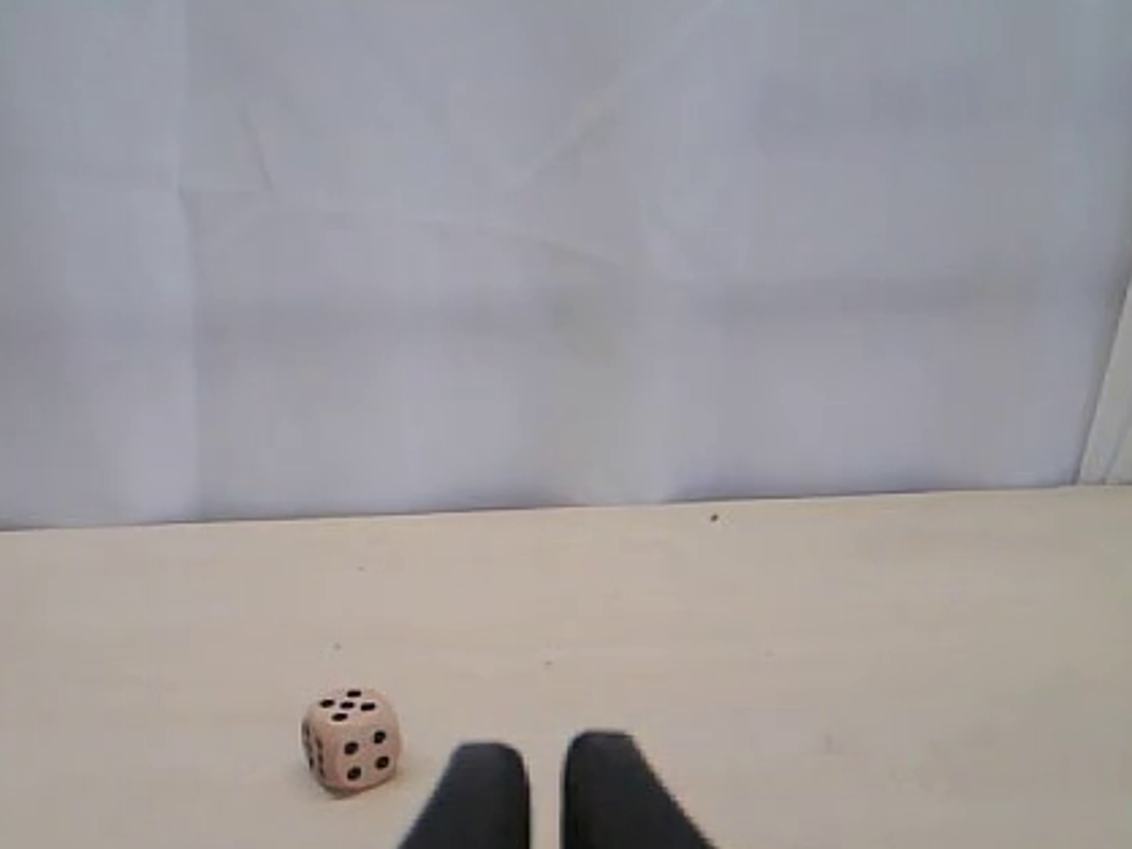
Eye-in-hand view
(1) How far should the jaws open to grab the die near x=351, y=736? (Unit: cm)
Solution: 3.6
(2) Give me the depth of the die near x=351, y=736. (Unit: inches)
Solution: 19.2
